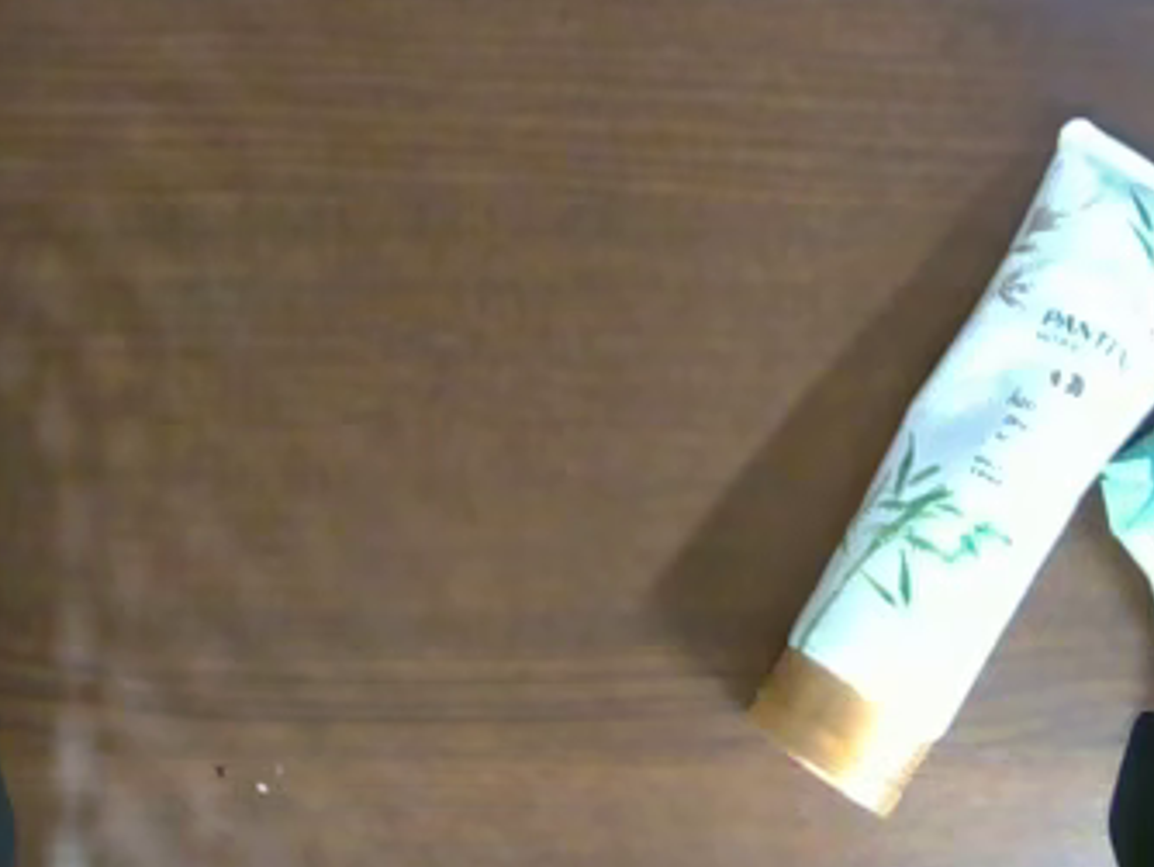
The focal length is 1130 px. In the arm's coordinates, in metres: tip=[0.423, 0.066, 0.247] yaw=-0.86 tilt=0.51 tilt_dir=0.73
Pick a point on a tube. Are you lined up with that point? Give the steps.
Tube: pixel (1138, 264)
Going straight down, the gripper lands at: (571, 536)
Error right in the picture: about 0.167 m
Error up in the picture: about 0.084 m
Picture right, in the arm's axes = (cos(yaw), sin(yaw)) = (cos(-0.86), sin(-0.86)) = (0.652, -0.758)
Picture up, in the arm's axes = (-sin(yaw), cos(yaw)) = (0.758, 0.652)
Move = error right * picture right + error up * picture up = 0.167 * (0.652, -0.758) + 0.084 * (0.758, 0.652) = (0.173, -0.072) m
Target = tip + move = (0.423, 0.066) + (0.173, -0.072) = (0.596, -0.006) m
Distance to move = sqrt(0.173^2 + (-0.072)^2) = 0.187 m
Lined up (within 0.02 m)? 0.187 >= 0.02, so no
